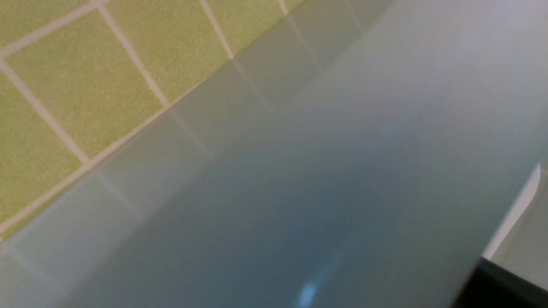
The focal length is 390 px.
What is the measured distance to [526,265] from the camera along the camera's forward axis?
370mm
